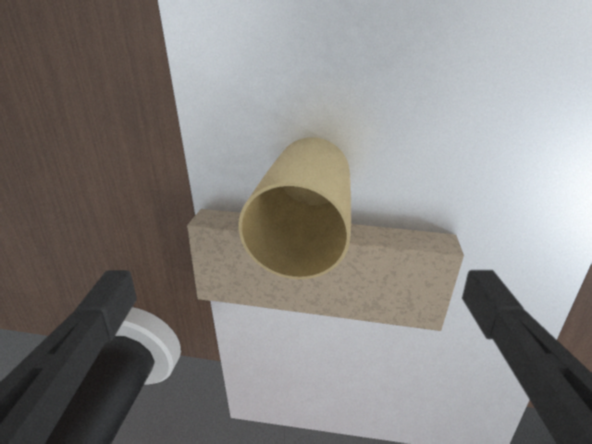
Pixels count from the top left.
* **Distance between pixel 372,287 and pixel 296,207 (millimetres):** 79 mm
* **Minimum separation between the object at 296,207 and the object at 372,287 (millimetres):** 10 mm
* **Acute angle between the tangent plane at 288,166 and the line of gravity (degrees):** 2°
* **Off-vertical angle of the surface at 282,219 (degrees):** 3°
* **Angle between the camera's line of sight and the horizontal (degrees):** 59°
